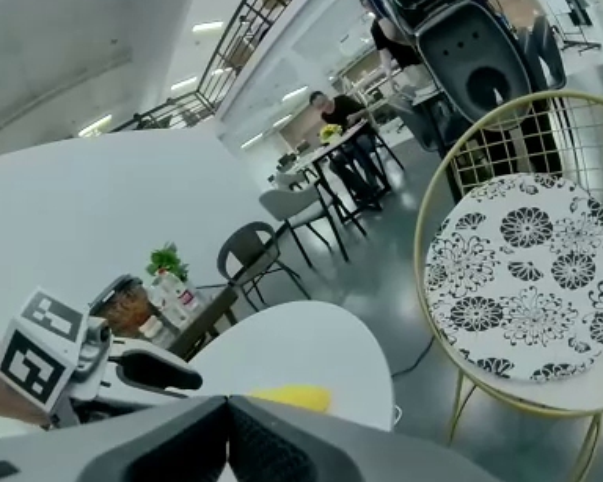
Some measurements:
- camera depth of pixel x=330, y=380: 27 centimetres
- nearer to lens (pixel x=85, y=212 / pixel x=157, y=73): Pixel x=85, y=212
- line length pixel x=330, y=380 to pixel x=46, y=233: 304 centimetres
